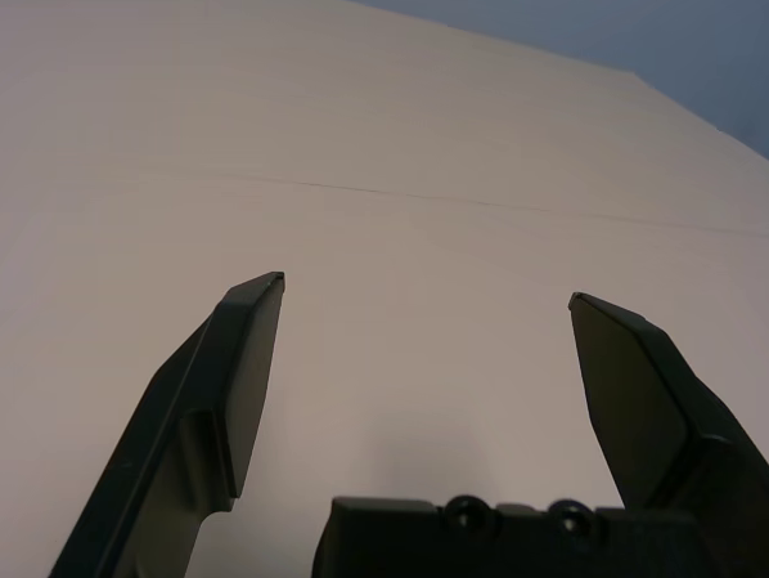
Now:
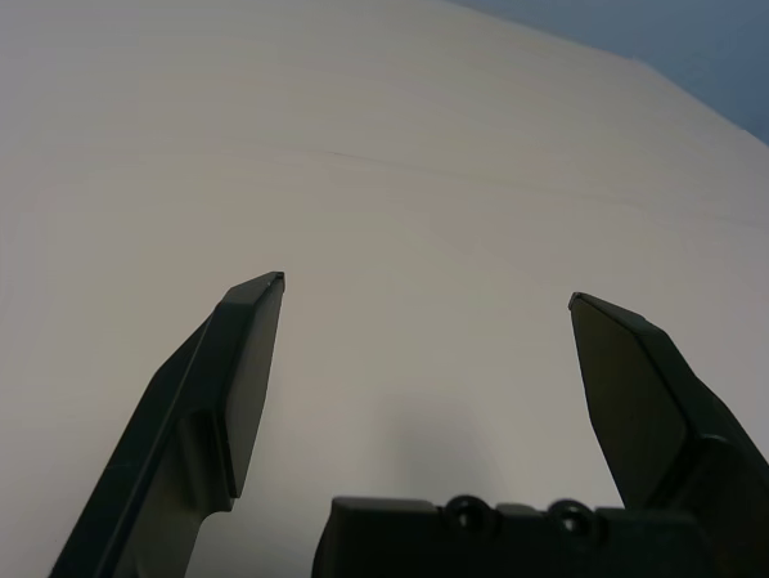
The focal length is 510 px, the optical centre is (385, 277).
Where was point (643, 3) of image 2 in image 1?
[634, 27]
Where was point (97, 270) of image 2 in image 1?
[104, 336]
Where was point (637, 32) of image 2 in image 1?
[629, 56]
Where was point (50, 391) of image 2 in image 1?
[61, 464]
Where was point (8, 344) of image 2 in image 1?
[20, 417]
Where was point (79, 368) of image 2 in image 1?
[88, 438]
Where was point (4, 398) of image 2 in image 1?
[17, 473]
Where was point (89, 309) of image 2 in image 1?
[97, 376]
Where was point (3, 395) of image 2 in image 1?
[16, 470]
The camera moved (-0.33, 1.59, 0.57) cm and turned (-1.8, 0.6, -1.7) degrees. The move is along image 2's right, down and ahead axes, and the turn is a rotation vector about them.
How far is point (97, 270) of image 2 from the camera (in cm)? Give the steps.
Same point in image 1: (104, 336)
Lens distortion: small
With the camera's turn undone = (104, 336) rotated by (1.8, -0.6, 1.7) degrees = (96, 312)
Disparity in y = 312 - 270 = 42 px
Pixels from centre = 312 - 277 = 35 px
Depth = (focal length * move down - pixels from centre * move ahead) / disparity = (510 * 1.59 - 35 * 0.57) / 42 = (810.9 - 19.95) / 42 = 790.95 / 42 = 18.8 cm
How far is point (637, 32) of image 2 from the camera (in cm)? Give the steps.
Same point in image 1: (629, 56)
Lens distortion: small
With the camera's turn undone = (629, 56) rotated by (1.8, -0.6, 1.7) degrees = (633, 45)
Disparity in y = 45 - 32 = 13 px
Pixels from centre = 45 - 277 = -232 px
Depth = (focal length * move down - pixels from centre * move ahead) / disparity = (510 * 1.59 - (-232) * 0.57) / 13 = (810.9 - (-132.24)) / 13 = 943.14 / 13 = 72.5 cm
